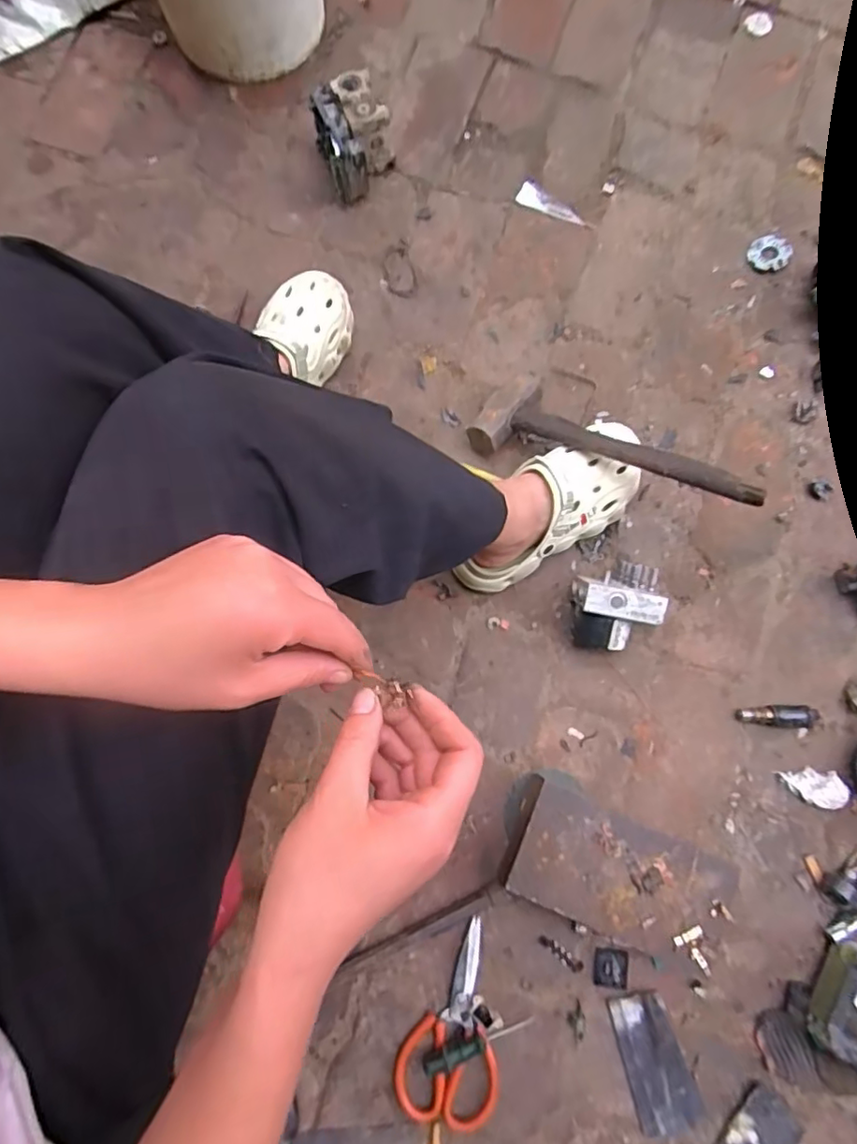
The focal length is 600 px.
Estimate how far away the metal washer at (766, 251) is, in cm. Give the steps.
Opposite edges: (746, 253), (792, 253)
Real span across the view ~ 6.2 cm
Span in pixels = 792 - 746 = 46 px
Distance from the camera = focal length * real span / span in pixels = 600 * 6.2 / 46 = 80.9 cm
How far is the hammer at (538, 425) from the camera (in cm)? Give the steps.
Opposite edges: (467, 437), (764, 492)
Real span across the view ~ 34.3 cm
Span in pixels = sqrt((764 - 467)**2 + (492 - 437)**2) = 302 px
Distance from the camera = focal length * real span / span in pixels = 600 * 34.3 / 302 = 68.1 cm
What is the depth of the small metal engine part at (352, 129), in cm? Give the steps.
Opposite edges: (318, 86), (364, 198)
Real span across the view ~ 16.3 cm
Span in pixels = sqrt((364 - 318)**2 + (198 - 86)**2) = 121 px
Distance from the camera = focal length * real span / span in pixels = 600 * 16.3 / 121 = 80.8 cm
